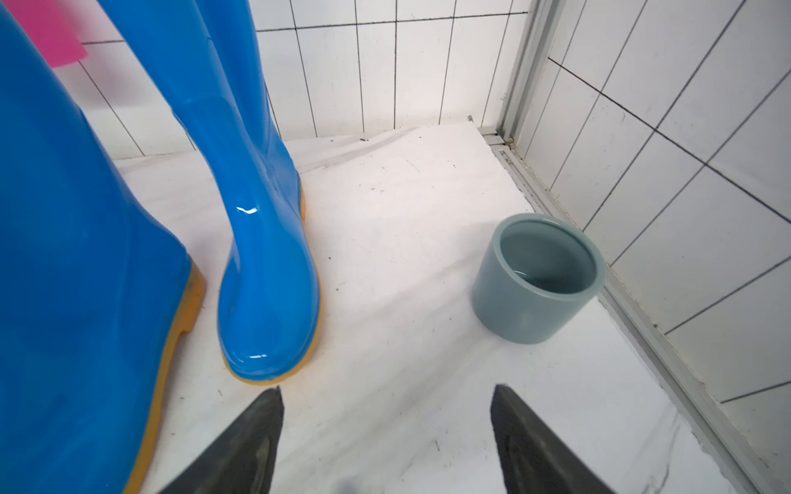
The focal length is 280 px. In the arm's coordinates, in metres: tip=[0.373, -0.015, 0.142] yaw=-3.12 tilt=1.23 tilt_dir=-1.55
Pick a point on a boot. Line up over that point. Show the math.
Boot: at (265, 257)
Going straight down, the gripper lands at: (389, 466)
Offset right in the image ≈ -0.094 m
Offset up in the image ≈ 0.109 m
Image right, in the arm's axes = (cos(yaw), sin(yaw)) = (cos(-3.12), sin(-3.12)) = (-1.000, -0.022)
Image up, in the arm's axes = (-sin(yaw), cos(yaw)) = (0.022, -1.000)
Move = offset right · image right + offset up · image up = -0.094 · (-1.000, -0.022) + 0.109 · (0.022, -1.000) = (0.096, -0.107) m
Goal = tip + move = (0.373, -0.015) + (0.096, -0.107) = (0.469, -0.122) m
Distance to move = √(0.096² + (-0.107)²) = 0.144 m
Lined up before moving (within 0.02 m)? 0.144 ≥ 0.02, so no
